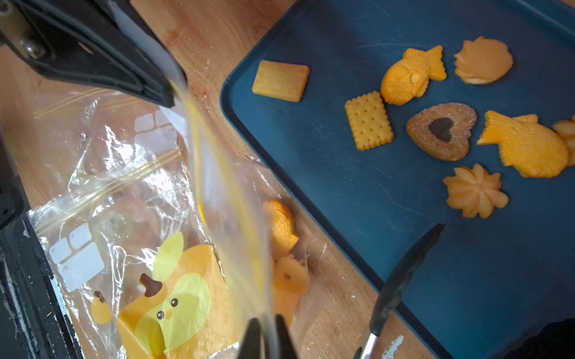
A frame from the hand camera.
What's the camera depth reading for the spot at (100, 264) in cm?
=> 24.2 centimetres.
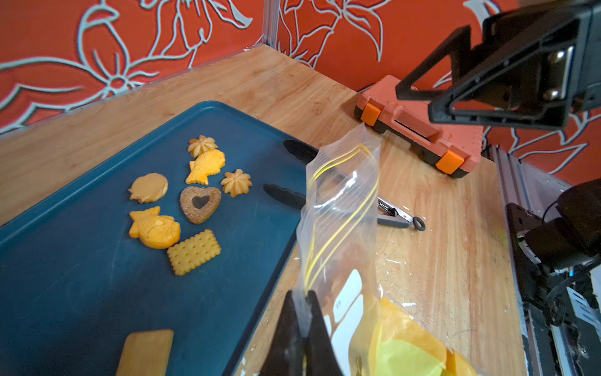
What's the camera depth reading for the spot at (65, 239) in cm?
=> 22.2 centimetres.
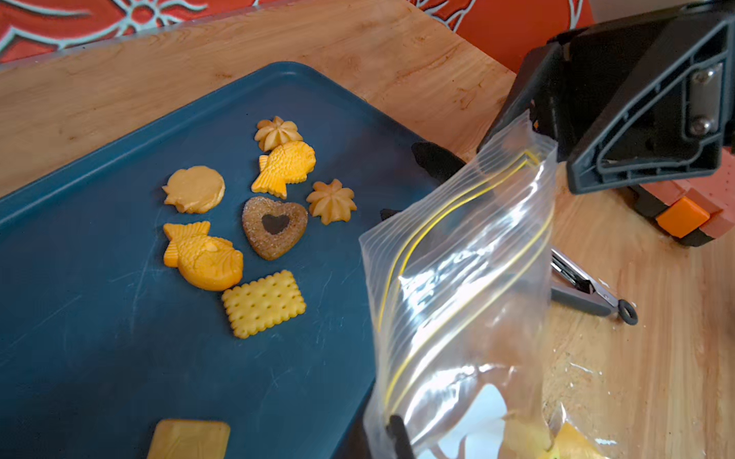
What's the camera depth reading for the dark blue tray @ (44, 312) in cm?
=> 21.0 centimetres.
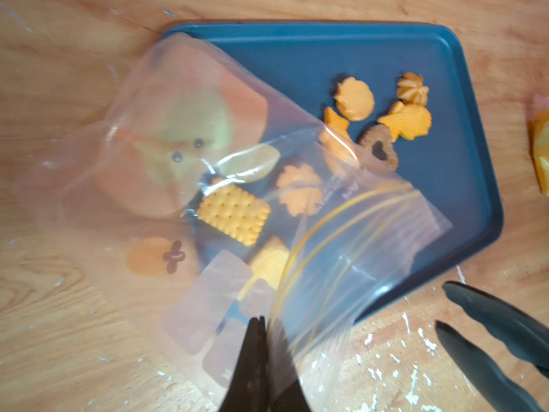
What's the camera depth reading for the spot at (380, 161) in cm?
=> 24.5 centimetres.
